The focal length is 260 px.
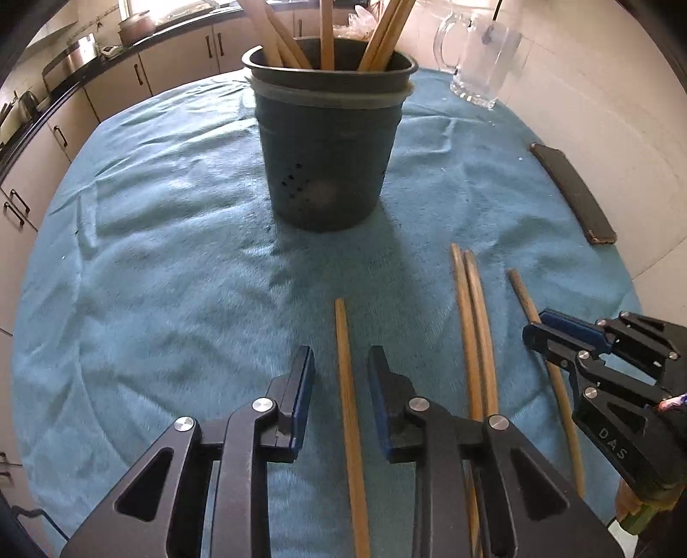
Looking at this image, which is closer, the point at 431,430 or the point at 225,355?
the point at 431,430

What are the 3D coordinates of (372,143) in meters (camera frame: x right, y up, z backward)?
(0.014, 0.067, -0.110)

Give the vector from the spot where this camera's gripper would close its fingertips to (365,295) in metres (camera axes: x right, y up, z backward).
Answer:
(0.013, 0.030, -0.017)

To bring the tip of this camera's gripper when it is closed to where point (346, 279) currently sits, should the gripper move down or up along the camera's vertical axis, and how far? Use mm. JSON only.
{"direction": "up", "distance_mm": 39}

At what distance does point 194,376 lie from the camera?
12.0 centimetres

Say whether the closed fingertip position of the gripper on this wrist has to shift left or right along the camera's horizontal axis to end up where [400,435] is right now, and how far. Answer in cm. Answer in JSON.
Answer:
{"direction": "right", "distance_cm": 1.8}

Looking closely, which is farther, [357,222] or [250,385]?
[357,222]

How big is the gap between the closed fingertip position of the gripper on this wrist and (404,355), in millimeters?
34

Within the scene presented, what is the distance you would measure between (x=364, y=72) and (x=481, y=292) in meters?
0.14

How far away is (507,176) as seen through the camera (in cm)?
21.4

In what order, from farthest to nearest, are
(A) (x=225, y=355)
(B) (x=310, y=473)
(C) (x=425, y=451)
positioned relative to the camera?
(A) (x=225, y=355) → (B) (x=310, y=473) → (C) (x=425, y=451)

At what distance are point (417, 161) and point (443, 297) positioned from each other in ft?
0.41

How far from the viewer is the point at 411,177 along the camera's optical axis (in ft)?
0.64

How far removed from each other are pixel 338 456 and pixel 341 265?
0.10m

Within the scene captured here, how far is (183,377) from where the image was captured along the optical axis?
0.12 m

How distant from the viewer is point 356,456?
0.360 ft

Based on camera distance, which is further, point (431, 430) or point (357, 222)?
point (357, 222)

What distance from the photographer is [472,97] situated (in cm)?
29.2

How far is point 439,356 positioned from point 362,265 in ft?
0.23

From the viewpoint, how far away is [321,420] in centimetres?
11.8

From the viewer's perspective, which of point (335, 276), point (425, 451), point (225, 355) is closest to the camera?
point (425, 451)

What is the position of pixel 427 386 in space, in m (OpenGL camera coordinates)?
(0.045, -0.054, -0.128)

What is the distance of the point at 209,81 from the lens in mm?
274

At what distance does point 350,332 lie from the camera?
0.454 feet

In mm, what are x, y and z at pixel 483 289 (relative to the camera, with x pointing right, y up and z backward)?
(93, -2, -156)

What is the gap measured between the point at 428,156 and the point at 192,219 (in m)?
0.20

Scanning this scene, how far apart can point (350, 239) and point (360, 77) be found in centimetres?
10.1
